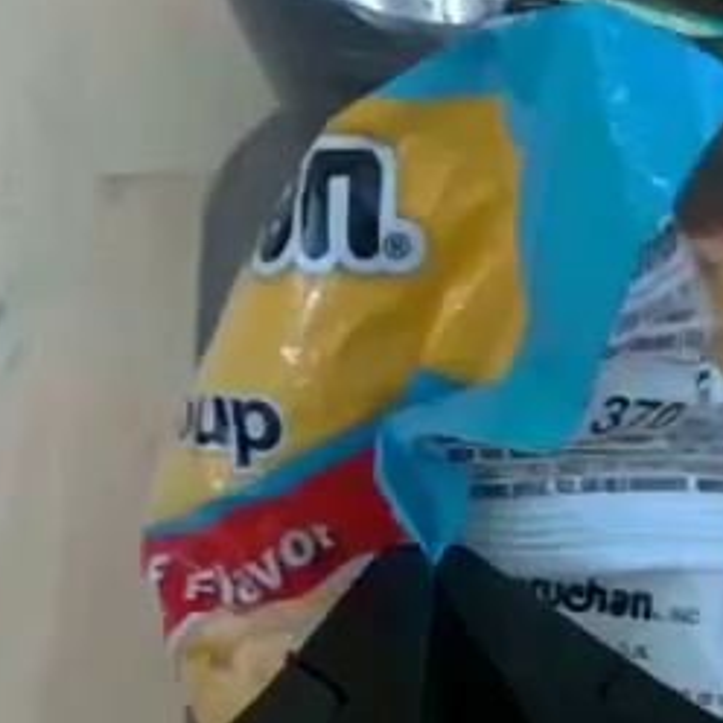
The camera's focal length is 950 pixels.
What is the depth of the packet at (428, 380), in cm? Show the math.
Real size ≈ 4.5 cm
Edges: (234, 287), (560, 444)
Size in pixels = √((560 - 234)² + (444 - 287)²) = 362 px
Depth = focal length × real size / size in pixels = 950 × 4.5 / 362 = 11.8 cm
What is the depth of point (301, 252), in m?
0.114
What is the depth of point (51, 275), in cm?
25.0
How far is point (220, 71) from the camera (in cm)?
26.1
